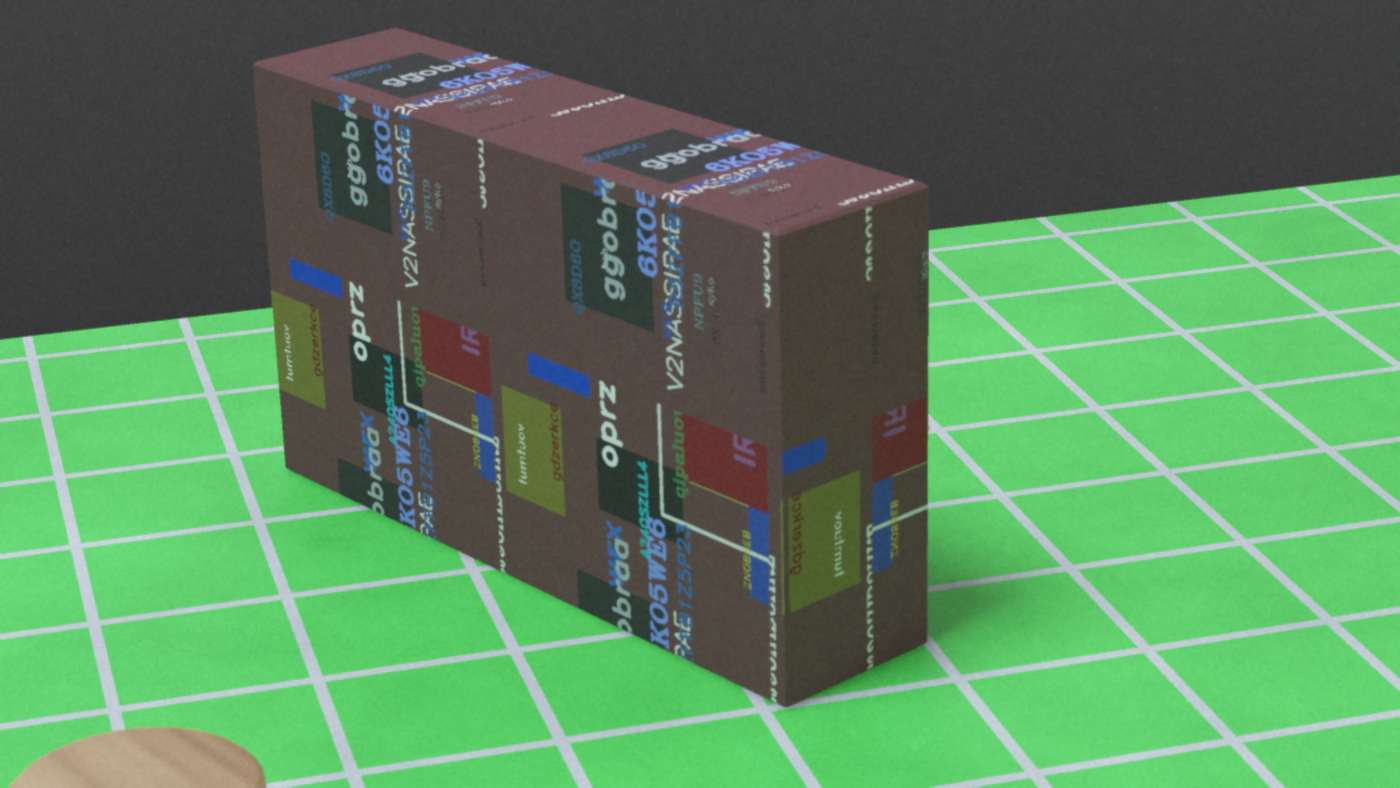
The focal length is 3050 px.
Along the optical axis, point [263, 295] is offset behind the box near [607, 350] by 260.9 cm.
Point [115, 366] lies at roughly 76.4 cm from the camera.
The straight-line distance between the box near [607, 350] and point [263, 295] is 264.7 cm.
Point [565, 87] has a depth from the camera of 63.9 cm.
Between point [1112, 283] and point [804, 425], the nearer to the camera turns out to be point [804, 425].
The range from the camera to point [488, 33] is 415.6 cm.
